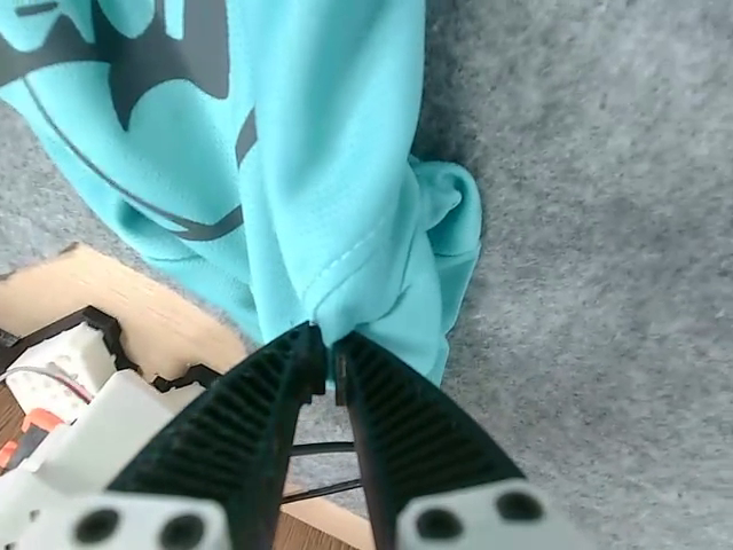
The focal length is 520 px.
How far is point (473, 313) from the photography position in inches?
6.86

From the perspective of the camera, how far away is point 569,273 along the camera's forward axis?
157 mm

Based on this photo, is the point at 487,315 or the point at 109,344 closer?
the point at 487,315

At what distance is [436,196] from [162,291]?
121 millimetres

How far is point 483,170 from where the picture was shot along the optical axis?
14.4 cm

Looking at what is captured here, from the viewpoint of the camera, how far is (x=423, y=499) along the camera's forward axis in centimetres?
8.2

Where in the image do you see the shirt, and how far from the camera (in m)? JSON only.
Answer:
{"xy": [332, 149], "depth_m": 0.119}

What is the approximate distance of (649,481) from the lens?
0.206 m

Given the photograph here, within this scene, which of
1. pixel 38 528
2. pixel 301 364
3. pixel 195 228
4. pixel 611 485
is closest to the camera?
pixel 38 528

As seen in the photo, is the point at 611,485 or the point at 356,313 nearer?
the point at 356,313

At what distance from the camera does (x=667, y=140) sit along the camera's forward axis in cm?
12.9

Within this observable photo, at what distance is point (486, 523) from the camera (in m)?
0.074

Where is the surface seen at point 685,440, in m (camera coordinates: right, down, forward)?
(0.117, 0.062, 0.188)

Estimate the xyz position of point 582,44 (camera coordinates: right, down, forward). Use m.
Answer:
(0.051, -0.052, 0.121)

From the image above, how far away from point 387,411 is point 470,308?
79 mm

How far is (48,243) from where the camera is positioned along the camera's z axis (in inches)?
7.96

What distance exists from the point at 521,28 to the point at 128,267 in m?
0.161

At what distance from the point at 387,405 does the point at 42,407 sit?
21.8 centimetres
